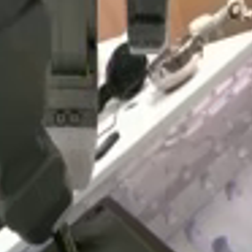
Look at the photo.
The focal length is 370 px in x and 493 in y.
**Question:** Depth of the point at 147,82 from the viewer?
1: 0.524 meters 2: 0.940 meters 3: 0.292 meters
**Answer:** 2

**Question:** Could you figure out which of the point at 210,33 and the point at 226,99 is farther away?
1: the point at 210,33 2: the point at 226,99
**Answer:** 1

**Question:** From this vantage point, how far off is the point at 212,1?
1: 1.549 meters 2: 5.241 meters 3: 2.849 meters
**Answer:** 3

